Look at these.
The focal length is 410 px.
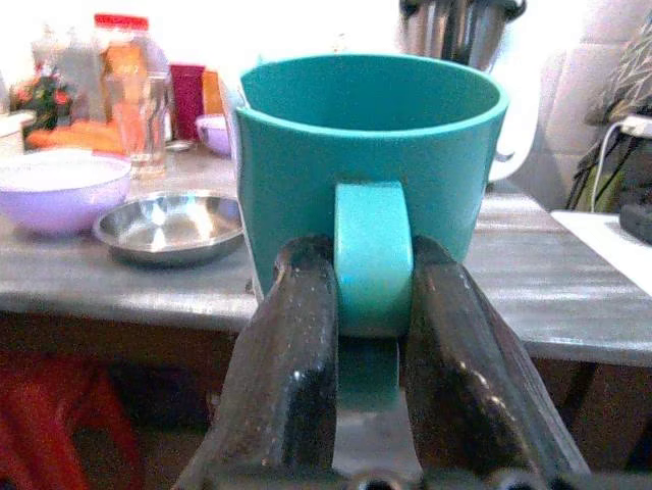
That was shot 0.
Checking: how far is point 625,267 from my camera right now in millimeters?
451 mm.
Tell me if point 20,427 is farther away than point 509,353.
Yes.
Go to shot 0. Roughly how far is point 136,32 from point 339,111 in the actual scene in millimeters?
886 mm.
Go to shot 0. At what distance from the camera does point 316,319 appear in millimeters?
63 mm.
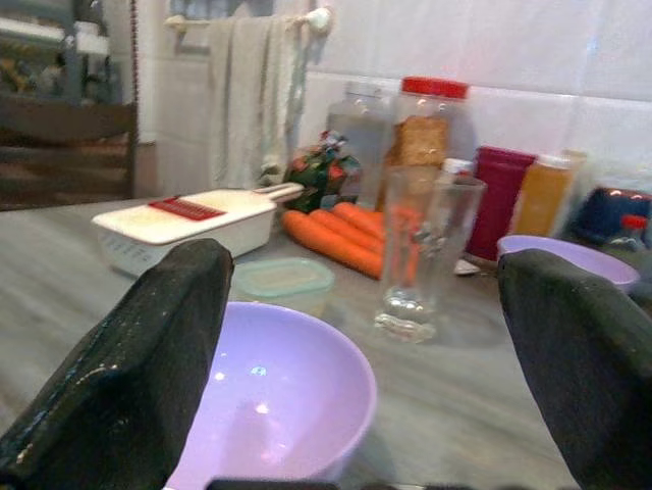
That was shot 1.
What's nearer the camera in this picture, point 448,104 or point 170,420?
Point 170,420.
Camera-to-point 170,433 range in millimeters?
69 mm.
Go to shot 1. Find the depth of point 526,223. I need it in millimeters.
546 mm.
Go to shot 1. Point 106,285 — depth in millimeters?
404 mm.
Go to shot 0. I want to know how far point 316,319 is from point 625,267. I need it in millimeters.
509 mm.
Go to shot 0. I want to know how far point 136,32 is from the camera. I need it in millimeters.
848 mm.
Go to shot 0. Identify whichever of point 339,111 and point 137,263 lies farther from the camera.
Point 137,263.
